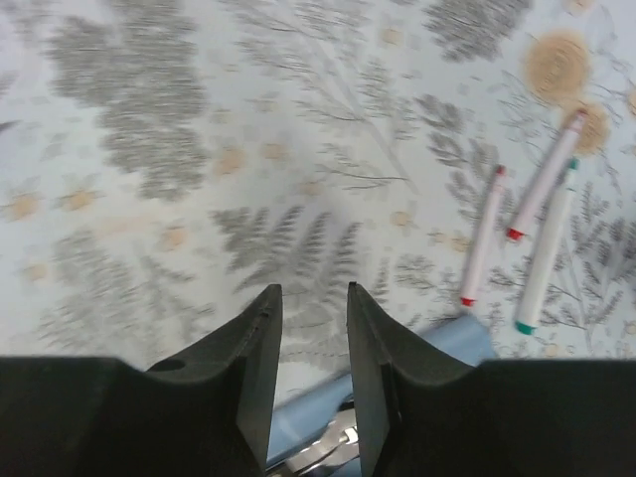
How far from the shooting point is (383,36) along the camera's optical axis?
0.742 ft

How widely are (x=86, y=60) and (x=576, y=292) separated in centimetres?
33.4

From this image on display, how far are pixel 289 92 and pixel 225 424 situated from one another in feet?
0.675

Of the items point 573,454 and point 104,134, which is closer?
point 573,454

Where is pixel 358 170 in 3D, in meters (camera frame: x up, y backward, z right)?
(0.044, -0.237, 0.024)

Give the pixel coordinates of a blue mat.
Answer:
(445,344)

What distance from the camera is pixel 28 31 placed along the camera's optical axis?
22.3 centimetres

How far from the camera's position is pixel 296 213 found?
9.46 inches

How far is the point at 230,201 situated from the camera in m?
0.239

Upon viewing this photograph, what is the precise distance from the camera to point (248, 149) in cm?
23.4

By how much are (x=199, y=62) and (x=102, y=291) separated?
15.3cm

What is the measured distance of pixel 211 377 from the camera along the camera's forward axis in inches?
2.40

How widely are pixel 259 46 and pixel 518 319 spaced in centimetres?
23.0

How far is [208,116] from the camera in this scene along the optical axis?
23.1cm

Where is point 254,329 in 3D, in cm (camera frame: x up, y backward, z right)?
(-2.1, -9.7, -1.6)

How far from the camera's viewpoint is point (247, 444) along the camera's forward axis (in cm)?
7.9

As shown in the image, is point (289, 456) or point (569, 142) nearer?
point (569, 142)
